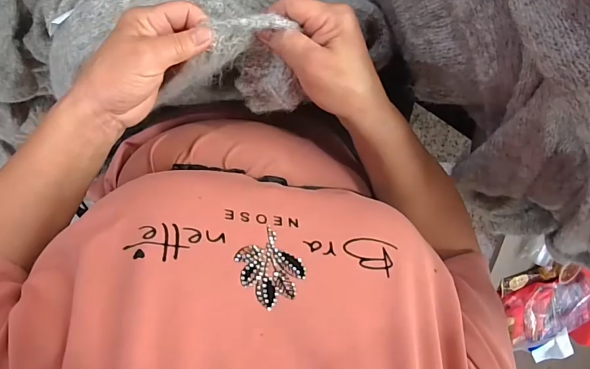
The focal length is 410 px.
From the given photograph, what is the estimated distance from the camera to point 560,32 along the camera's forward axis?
8.09 inches

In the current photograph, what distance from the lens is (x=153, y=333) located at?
173mm

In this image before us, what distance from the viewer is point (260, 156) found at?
0.319 meters

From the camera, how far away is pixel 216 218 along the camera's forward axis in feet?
0.730

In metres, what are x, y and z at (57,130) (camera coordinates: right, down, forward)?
(-0.160, -0.035, 0.240)

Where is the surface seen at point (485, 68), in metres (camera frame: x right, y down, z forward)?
(0.155, -0.086, 0.287)

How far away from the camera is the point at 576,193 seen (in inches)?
12.18

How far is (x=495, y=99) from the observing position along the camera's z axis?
1.036ft

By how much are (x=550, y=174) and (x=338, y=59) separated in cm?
23.4

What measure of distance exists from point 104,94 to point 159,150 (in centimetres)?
10.0

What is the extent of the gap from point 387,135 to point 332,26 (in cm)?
8.7

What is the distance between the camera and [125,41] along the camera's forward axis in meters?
0.230

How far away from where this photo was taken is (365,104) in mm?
274

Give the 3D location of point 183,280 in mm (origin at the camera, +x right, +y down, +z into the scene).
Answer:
(-55, 49, 196)

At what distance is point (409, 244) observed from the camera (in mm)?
258
